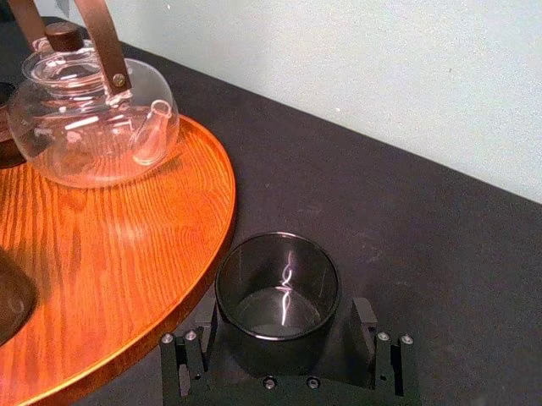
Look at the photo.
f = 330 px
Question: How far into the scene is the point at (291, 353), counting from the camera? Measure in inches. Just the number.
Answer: 6.7

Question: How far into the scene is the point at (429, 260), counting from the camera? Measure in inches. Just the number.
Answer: 9.7

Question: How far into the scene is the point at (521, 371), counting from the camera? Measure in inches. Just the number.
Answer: 7.5

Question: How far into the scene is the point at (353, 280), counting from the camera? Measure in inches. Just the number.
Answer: 9.3

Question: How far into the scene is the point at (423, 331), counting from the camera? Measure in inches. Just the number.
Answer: 8.2

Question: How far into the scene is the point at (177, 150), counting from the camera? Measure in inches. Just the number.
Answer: 13.6

